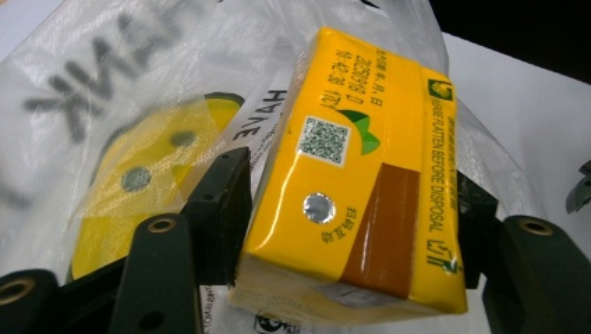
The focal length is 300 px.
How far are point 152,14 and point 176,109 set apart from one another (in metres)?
0.060

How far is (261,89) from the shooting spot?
0.610 ft

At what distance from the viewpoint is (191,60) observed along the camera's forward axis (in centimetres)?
16.6

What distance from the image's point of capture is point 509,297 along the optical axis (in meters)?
0.065

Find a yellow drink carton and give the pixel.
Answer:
(356,181)

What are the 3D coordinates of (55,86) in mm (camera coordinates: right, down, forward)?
(-111, -37, 138)

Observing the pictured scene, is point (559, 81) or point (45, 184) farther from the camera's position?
point (559, 81)

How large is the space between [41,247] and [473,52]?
0.339 metres

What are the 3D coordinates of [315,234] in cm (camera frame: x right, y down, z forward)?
(0.4, 1.5, 6.7)

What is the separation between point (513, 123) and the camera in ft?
0.796

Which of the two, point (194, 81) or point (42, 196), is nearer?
point (42, 196)

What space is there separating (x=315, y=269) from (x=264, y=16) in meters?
0.177

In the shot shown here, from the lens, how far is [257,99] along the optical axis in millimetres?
182

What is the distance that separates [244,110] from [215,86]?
2.0cm

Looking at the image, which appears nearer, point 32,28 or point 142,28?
point 142,28

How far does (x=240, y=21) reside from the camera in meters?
0.187

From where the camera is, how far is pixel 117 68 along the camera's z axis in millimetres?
156

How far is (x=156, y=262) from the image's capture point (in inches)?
2.36
